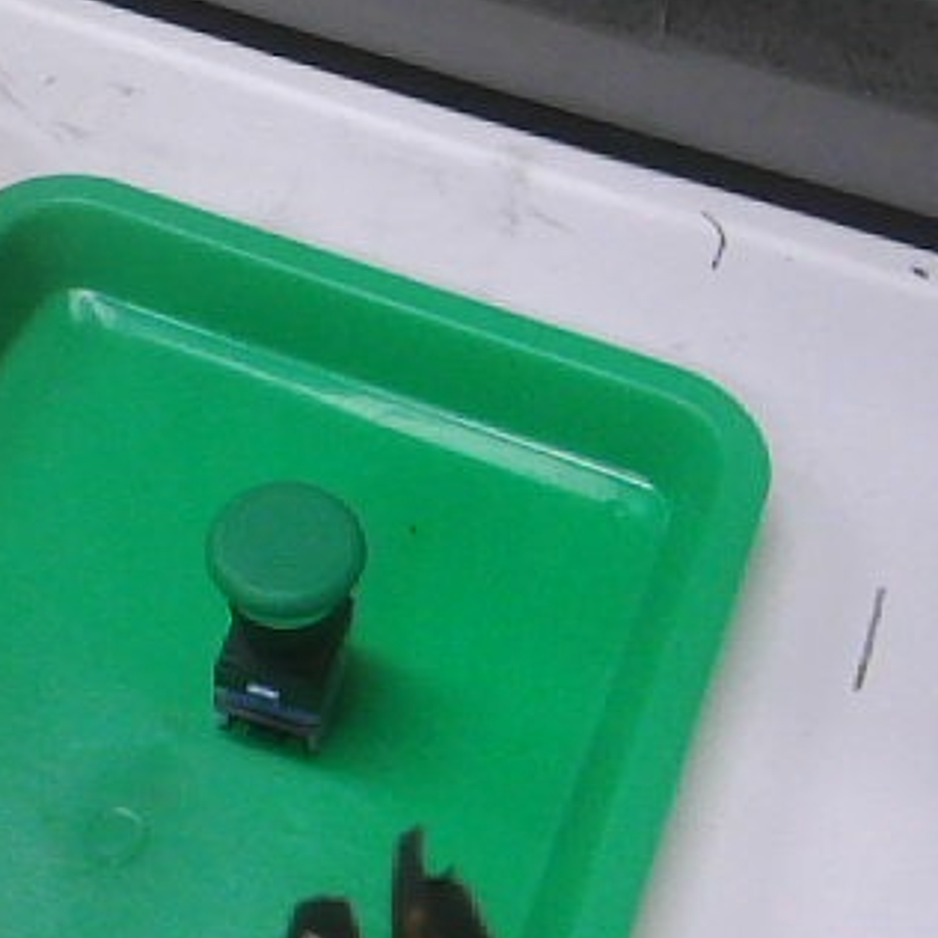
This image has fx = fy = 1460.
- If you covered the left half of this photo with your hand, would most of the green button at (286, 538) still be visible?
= no
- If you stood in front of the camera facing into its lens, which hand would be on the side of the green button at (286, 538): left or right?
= right
